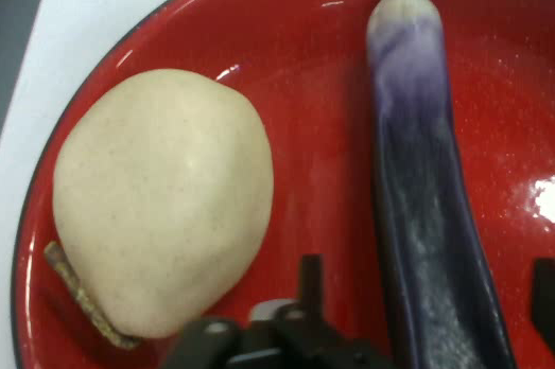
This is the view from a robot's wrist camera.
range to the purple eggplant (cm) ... 20.8
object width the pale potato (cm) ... 8.4
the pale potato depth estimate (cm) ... 19.1
